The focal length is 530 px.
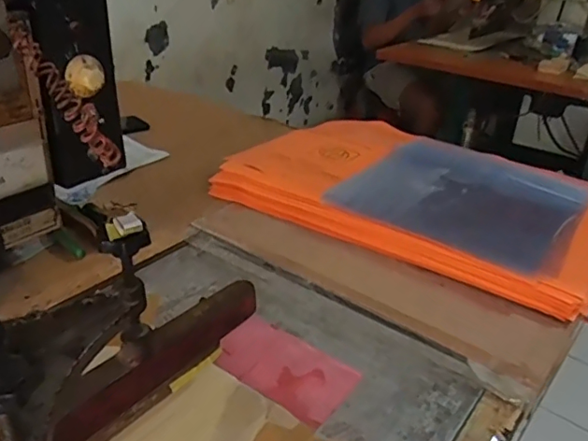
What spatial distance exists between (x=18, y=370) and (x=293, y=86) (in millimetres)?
2611

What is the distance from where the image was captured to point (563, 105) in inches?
96.39

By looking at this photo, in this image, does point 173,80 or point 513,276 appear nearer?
point 513,276

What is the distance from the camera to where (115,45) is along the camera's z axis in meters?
1.888

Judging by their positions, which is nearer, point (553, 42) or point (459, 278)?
point (459, 278)

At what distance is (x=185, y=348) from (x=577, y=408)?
1793mm

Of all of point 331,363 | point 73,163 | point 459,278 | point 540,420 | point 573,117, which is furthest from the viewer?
point 573,117

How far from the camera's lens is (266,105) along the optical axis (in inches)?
103.60

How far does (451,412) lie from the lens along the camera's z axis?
47.8cm

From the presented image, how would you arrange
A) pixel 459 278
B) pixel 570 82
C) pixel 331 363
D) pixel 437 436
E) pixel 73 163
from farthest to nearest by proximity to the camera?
pixel 570 82
pixel 459 278
pixel 73 163
pixel 331 363
pixel 437 436

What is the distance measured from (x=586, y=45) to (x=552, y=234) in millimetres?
2051

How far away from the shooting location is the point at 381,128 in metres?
1.018

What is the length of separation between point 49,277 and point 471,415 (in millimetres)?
491

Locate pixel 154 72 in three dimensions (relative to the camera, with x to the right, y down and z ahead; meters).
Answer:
(-0.535, -0.569, 2.027)

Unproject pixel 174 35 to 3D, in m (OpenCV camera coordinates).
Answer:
(-0.464, -0.715, 2.048)

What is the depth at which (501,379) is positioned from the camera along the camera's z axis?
1.683 ft

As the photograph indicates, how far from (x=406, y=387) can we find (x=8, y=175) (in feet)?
1.447

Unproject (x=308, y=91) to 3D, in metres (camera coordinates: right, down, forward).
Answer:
(0.074, -0.694, 2.861)

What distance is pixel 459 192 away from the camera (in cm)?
78.4

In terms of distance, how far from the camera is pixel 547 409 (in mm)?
1668

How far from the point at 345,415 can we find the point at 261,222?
331 millimetres

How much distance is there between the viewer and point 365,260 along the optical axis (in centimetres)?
68.3

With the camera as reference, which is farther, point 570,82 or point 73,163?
point 570,82
